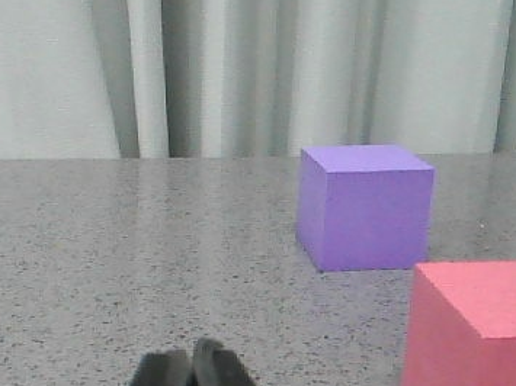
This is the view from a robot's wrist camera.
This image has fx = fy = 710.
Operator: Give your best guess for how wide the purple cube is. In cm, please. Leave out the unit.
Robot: 7.9
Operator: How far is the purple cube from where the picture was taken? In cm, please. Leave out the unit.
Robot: 39.5
